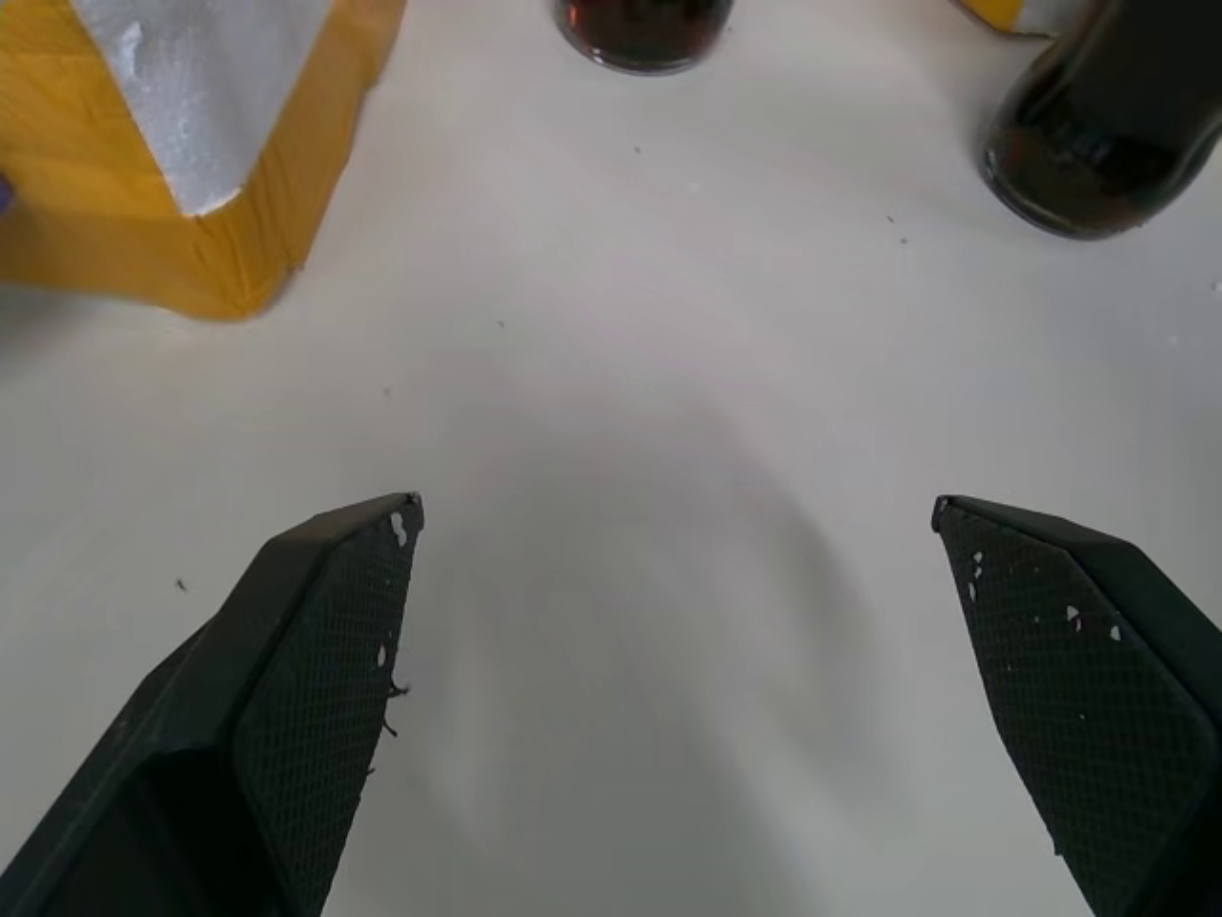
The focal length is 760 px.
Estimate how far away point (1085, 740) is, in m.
0.072
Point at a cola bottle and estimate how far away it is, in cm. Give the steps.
Position in the image: (642, 37)
Edges: (566, 36), (718, 36)
Apparent size = 718 - 566 = 152 px
True size ≈ 4.6 cm
Depth = focal length × true size / apparent size = 760 × 4.6 / 152 = 23.0 cm
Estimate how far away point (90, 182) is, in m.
0.144
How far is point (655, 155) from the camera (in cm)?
20.7
